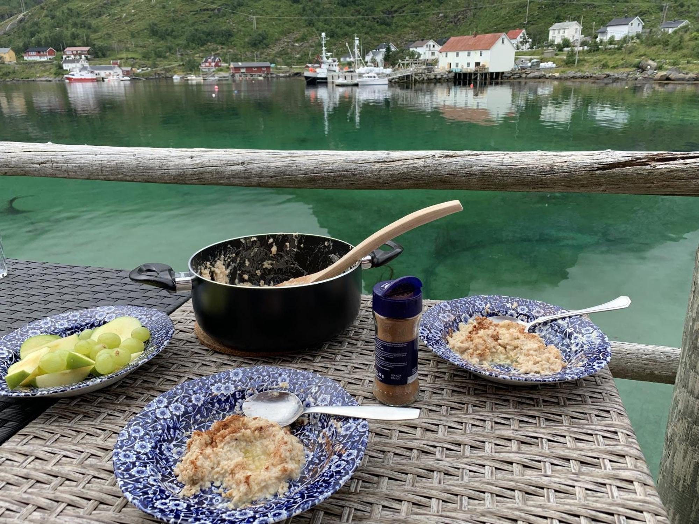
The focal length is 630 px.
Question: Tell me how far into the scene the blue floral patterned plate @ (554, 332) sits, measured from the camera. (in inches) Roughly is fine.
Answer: 30 inches.

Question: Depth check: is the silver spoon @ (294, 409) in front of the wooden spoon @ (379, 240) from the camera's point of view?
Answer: Yes.

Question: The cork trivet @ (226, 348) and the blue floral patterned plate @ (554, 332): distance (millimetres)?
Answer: 400 millimetres.

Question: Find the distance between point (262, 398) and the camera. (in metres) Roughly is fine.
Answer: 0.63 metres.

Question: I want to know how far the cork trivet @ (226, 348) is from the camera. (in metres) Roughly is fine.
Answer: 0.76 metres.

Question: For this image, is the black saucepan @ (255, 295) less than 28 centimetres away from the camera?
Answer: No.

